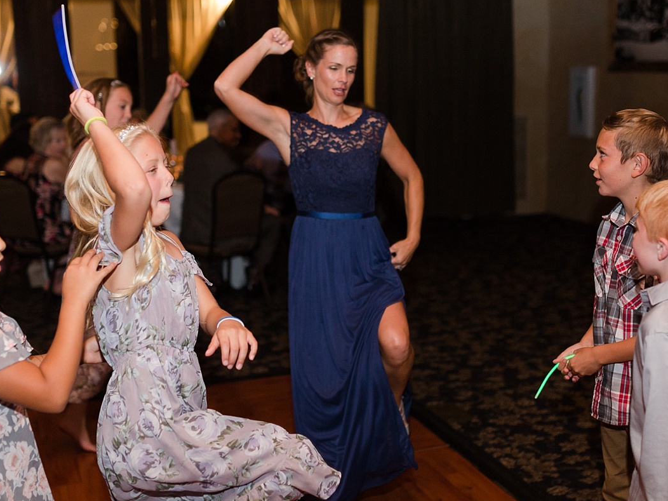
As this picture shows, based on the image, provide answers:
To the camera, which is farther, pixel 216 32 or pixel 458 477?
pixel 216 32

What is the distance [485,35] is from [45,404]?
8.08 m

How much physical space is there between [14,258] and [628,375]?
17.2ft

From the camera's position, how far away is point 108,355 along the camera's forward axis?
1932 millimetres

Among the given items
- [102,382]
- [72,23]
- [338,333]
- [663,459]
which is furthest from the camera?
[72,23]

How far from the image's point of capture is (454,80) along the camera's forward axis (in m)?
8.99

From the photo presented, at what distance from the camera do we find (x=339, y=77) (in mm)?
3046

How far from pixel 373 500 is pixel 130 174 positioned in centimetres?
186

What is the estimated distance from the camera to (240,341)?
189 centimetres

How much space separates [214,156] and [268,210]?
647mm

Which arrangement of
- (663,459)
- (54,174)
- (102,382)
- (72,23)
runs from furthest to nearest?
1. (72,23)
2. (54,174)
3. (102,382)
4. (663,459)

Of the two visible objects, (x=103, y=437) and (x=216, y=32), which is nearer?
(x=103, y=437)

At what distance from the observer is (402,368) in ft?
9.91

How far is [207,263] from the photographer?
5.86 m

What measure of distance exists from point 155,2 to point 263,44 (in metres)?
5.75

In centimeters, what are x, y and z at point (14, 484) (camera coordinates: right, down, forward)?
(-66, 48, 175)

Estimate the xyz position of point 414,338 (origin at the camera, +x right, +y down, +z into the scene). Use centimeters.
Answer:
(48, 52, 510)

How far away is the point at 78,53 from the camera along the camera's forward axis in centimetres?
829

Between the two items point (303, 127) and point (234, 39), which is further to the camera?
point (234, 39)

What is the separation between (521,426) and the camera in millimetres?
3786

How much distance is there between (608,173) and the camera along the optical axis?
7.52 ft

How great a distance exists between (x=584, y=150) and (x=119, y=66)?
480 centimetres

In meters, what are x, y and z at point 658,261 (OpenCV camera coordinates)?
(0.65, 0.02, 1.74)
